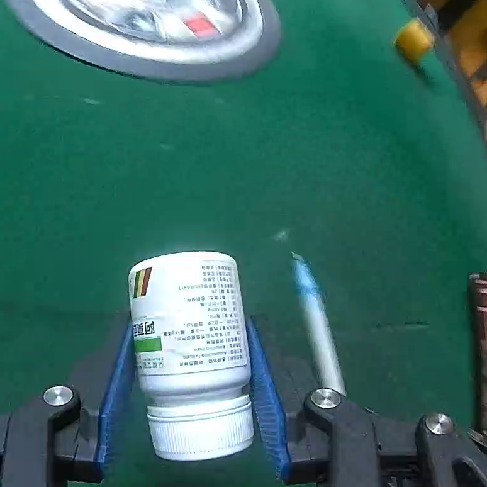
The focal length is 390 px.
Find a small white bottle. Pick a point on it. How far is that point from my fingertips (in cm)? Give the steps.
Where the fingertips would meet: pixel (187, 320), depth ~ 13.1 cm
Small white bottle: pixel (189, 337), depth ~ 9.5 cm
Forward = object depth - fingertip depth = 9.5 - 13.1 = -3.6 cm
Right of the fingertips ~ 0.1 cm
Down from the fingertips ~ -0.5 cm
Total distance = sqrt(forward**2 + right**2 + down**2) = sqrt((-3.6)**2 + 0.1**2 + (-0.5)**2) = 3.6 cm
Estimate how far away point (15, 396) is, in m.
0.15
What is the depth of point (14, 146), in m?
0.19
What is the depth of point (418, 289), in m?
0.24
